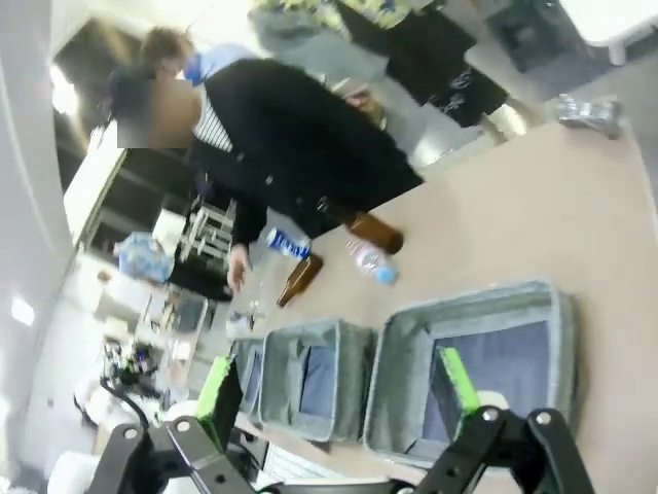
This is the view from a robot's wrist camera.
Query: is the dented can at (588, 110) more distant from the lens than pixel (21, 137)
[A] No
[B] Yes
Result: [A]
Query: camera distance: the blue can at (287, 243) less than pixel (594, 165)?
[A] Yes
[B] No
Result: [B]
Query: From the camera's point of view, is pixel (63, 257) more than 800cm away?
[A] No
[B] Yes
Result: [A]
